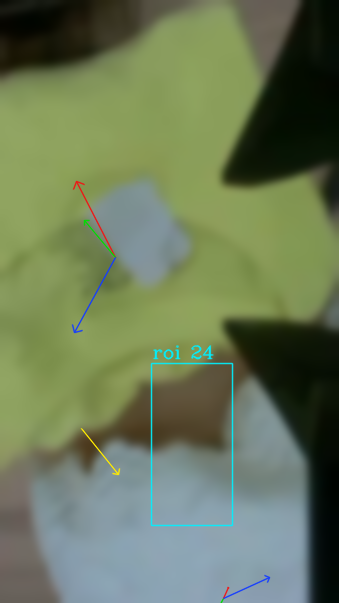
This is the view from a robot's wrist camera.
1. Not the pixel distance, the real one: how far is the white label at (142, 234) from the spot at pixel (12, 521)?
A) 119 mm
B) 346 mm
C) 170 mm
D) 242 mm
D
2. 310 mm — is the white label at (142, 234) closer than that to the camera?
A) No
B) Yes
B
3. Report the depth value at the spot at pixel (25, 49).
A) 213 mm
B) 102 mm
A
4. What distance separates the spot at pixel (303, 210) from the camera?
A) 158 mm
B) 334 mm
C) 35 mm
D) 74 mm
A
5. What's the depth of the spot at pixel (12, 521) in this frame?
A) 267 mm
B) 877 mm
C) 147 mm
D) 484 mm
A
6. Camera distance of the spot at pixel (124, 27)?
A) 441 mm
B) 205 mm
B
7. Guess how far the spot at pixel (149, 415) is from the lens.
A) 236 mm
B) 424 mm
A
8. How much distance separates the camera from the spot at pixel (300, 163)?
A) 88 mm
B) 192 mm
A
